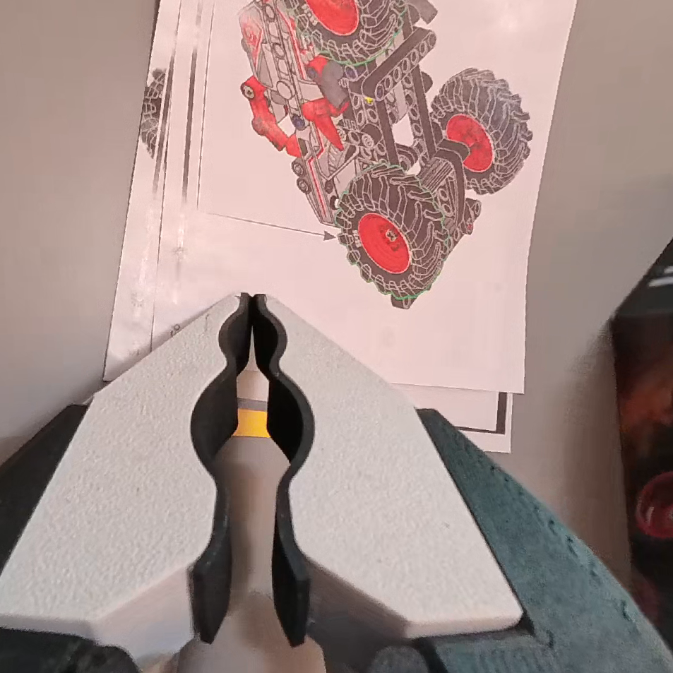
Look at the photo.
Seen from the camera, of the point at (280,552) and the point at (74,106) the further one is the point at (74,106).
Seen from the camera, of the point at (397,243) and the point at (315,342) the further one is the point at (397,243).
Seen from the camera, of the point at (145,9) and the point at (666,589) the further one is the point at (666,589).
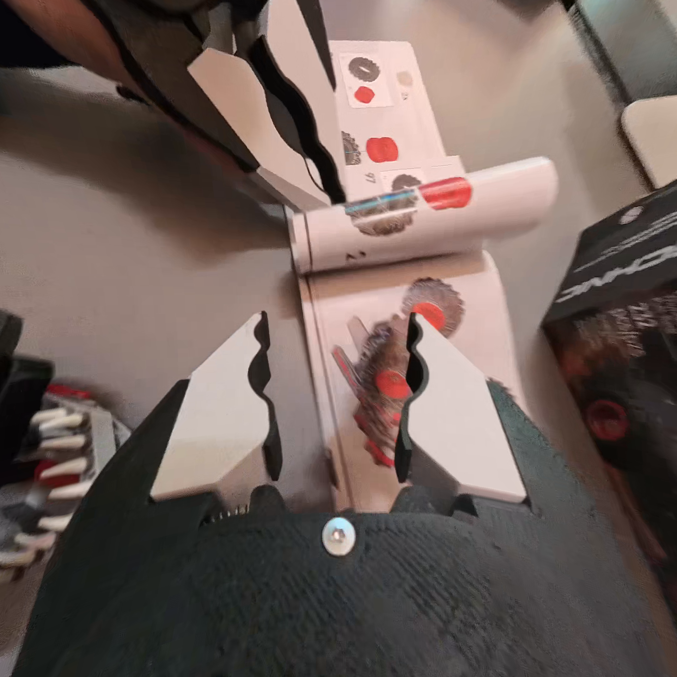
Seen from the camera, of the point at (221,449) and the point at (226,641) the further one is the point at (221,449).
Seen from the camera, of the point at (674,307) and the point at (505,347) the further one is the point at (505,347).
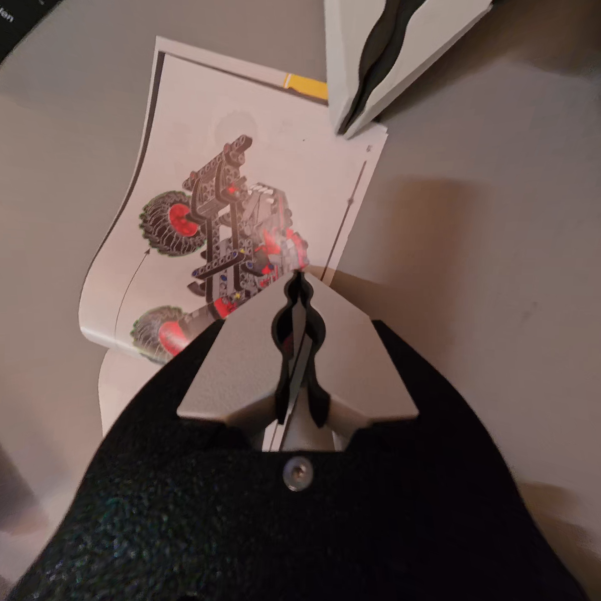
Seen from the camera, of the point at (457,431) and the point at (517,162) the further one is the point at (517,162).
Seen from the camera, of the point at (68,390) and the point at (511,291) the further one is the point at (68,390).
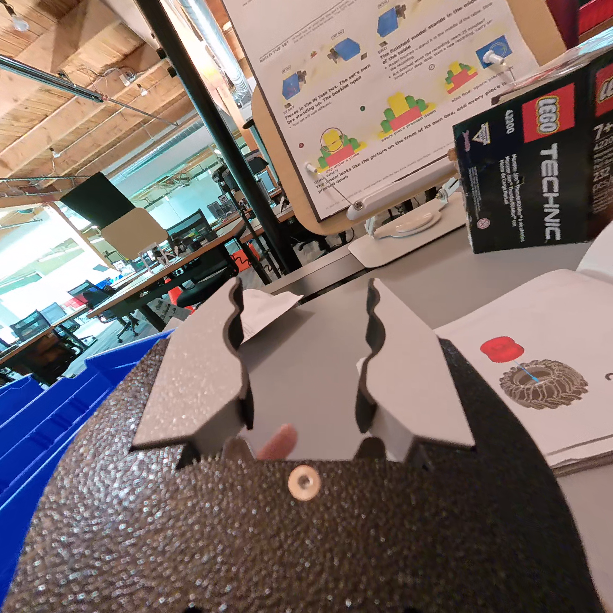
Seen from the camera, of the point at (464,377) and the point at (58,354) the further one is the point at (58,354).
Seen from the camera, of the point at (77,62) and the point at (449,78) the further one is the point at (77,62).
